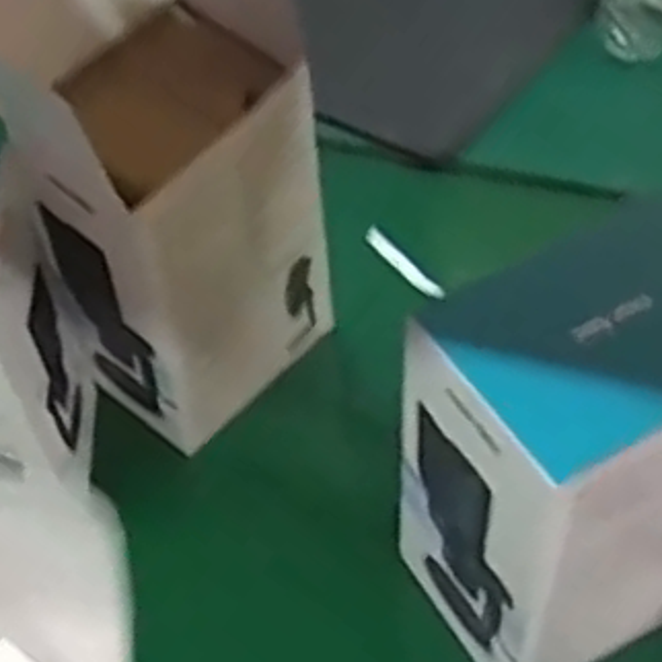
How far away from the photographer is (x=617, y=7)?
0.995 meters

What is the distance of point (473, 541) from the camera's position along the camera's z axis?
0.603m

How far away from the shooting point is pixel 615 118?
1.008 meters

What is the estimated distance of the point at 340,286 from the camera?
0.888m

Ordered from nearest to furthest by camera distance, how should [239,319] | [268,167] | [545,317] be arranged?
[545,317] < [268,167] < [239,319]

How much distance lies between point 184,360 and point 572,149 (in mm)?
409

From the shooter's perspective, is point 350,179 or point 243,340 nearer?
point 243,340

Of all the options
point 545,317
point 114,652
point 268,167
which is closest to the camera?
point 114,652

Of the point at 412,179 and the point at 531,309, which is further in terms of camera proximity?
the point at 412,179

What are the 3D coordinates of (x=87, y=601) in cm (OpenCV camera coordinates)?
(-8.5, 9.5, 40.3)

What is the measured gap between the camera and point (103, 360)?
79.6 cm

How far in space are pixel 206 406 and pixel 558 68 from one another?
0.431m

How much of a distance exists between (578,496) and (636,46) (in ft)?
1.914

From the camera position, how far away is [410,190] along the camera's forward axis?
0.923m

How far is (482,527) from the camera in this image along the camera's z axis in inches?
23.26

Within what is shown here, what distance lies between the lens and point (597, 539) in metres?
0.561

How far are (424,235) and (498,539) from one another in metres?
0.382

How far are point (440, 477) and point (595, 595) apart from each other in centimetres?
10.1

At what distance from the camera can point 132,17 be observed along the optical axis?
0.727 meters

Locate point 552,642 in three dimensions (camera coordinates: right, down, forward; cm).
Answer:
(11.8, 16.7, 63.5)

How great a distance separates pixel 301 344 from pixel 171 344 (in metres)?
0.138

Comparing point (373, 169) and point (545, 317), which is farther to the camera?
point (373, 169)

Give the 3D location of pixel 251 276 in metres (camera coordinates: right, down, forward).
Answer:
(-0.050, -0.034, 0.747)
